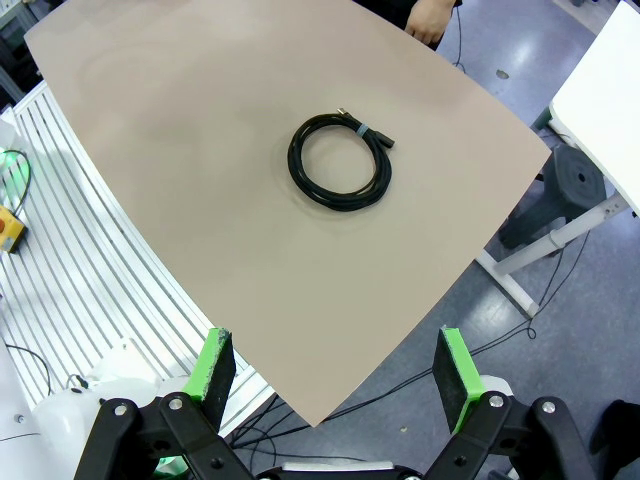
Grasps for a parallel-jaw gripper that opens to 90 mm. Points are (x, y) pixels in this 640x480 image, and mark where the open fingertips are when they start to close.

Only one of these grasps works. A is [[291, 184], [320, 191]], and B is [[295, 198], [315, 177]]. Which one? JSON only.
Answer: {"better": "B", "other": "finger_hits_object"}

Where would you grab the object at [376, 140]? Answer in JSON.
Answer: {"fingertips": [[366, 167], [398, 172]]}

